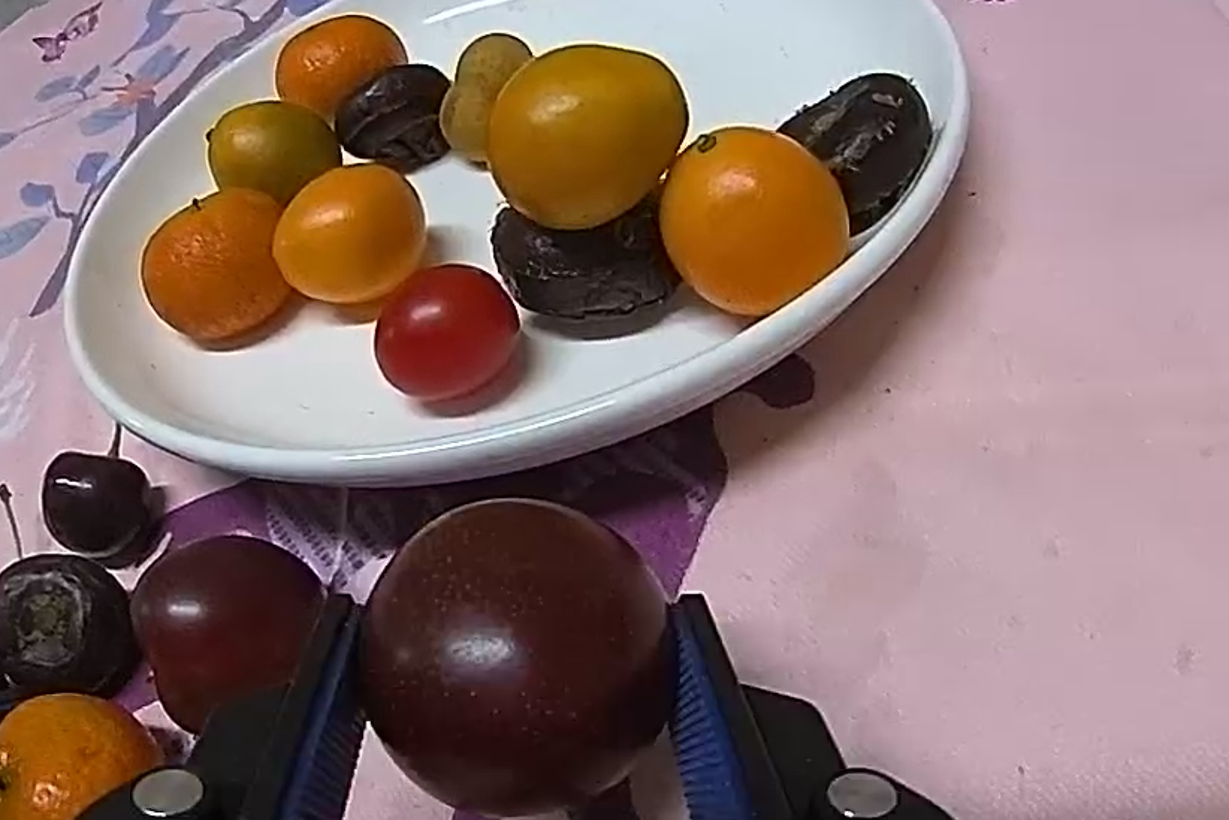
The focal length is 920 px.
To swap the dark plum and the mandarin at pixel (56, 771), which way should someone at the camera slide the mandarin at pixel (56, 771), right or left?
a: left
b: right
b
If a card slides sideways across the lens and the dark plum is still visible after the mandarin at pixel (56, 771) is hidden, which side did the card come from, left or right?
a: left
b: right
a
